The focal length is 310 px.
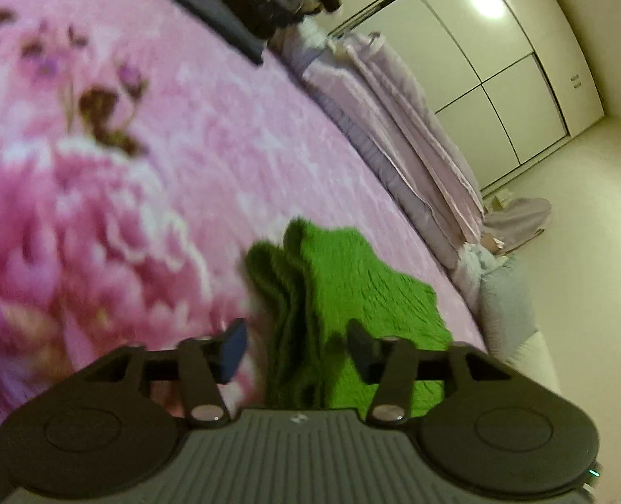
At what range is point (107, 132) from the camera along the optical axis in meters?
0.142

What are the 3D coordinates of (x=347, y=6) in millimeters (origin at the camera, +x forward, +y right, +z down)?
(1640, 280, -1729)

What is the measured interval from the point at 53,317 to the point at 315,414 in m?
0.102

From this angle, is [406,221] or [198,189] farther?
[406,221]

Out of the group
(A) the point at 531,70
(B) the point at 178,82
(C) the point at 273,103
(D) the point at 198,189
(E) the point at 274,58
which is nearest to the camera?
(D) the point at 198,189

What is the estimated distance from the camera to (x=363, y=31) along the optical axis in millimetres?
1740

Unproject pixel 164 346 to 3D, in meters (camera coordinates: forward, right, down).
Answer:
(0.122, -0.065, 0.043)

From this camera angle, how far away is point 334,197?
0.449m

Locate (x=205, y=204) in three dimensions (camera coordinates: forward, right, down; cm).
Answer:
(19.5, -7.0, -3.2)

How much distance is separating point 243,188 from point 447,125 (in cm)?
232.7

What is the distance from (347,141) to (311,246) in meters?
0.618

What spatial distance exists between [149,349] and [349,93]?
72.5 centimetres

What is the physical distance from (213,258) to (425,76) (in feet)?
7.564

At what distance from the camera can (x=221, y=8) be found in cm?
39.7

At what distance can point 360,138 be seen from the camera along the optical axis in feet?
2.456

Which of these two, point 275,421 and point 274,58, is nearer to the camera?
point 275,421

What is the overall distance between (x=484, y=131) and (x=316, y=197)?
2.326 metres

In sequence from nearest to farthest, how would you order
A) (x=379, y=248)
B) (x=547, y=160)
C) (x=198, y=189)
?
1. (x=198, y=189)
2. (x=379, y=248)
3. (x=547, y=160)

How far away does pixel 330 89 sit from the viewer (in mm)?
669

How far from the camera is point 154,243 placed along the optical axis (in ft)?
0.470

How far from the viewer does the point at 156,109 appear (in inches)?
7.66

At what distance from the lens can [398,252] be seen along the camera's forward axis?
0.624 m

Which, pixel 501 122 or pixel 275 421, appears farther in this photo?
pixel 501 122
